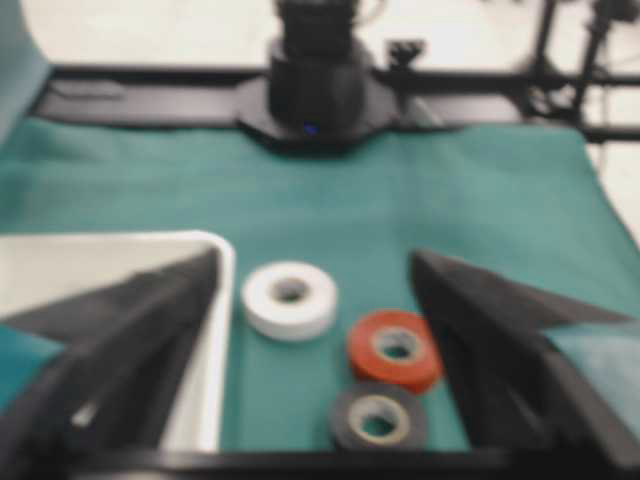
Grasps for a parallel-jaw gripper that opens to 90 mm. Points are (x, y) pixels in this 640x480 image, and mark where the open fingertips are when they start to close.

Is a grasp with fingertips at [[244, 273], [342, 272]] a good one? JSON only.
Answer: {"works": false, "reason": "slips"}

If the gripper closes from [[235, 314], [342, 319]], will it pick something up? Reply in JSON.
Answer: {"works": true}

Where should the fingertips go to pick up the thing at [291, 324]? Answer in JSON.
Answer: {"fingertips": [[237, 304], [342, 303]]}

